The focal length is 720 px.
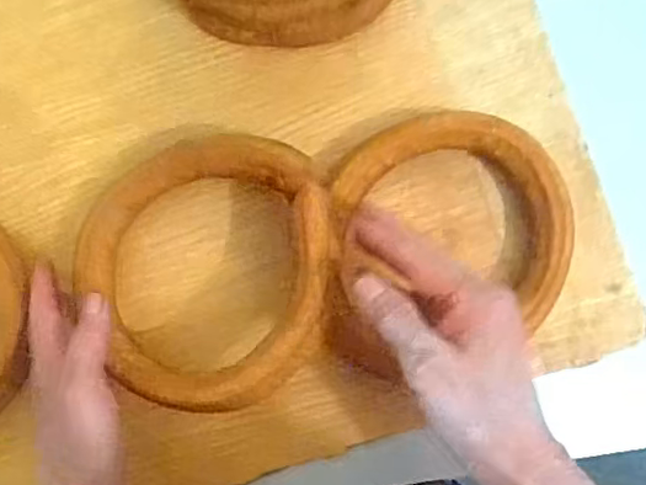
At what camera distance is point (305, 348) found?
1.323 ft

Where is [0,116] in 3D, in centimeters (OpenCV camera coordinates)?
(-22.5, -8.8, 48.8)

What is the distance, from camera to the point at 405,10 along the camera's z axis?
0.504 m

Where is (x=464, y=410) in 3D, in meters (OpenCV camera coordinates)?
(0.062, 0.077, 0.333)

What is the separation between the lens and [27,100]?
0.491 m

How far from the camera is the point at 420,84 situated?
49.6 centimetres

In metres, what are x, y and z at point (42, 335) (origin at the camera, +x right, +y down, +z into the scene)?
(-0.154, 0.051, 0.378)

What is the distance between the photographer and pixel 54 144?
48.9cm

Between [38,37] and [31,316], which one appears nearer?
[31,316]

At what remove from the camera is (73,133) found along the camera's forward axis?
1.608 ft

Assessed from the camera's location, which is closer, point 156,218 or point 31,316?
point 31,316

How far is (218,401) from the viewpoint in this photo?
15.68 inches

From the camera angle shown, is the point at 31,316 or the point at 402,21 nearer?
the point at 31,316

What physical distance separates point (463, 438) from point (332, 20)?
0.262 m

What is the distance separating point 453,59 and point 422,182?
3.20 inches

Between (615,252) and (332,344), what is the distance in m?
0.188

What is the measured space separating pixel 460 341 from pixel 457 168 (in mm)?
182

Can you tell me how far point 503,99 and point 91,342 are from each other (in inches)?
12.04

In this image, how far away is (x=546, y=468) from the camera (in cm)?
32.8

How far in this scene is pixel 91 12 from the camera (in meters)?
0.498

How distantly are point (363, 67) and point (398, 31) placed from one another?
0.032 meters
